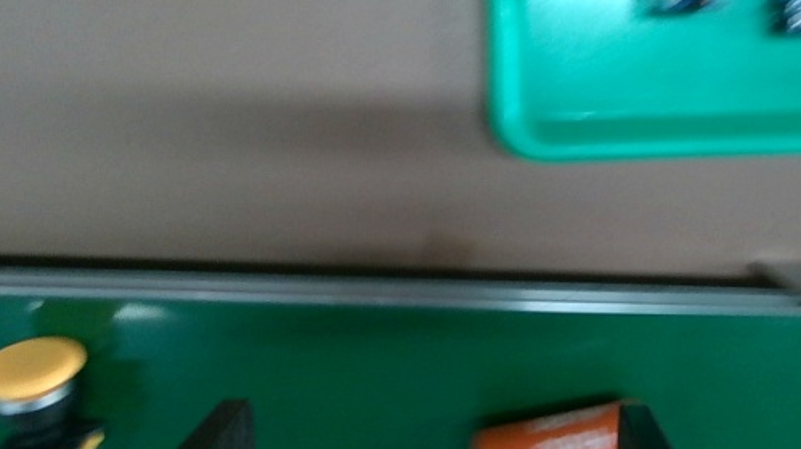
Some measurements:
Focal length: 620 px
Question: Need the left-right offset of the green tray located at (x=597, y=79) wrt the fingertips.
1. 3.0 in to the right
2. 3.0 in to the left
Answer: 1. 3.0 in to the right

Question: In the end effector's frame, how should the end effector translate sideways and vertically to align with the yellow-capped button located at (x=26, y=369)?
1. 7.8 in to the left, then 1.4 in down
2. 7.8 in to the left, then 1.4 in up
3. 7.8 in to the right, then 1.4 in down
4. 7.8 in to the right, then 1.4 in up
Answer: 1. 7.8 in to the left, then 1.4 in down

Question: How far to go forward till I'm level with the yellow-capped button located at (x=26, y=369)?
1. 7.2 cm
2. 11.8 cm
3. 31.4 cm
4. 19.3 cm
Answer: 2. 11.8 cm

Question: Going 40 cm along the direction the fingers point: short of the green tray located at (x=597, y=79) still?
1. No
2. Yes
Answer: 1. No

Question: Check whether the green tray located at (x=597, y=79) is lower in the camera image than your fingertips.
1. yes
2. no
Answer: 2. no

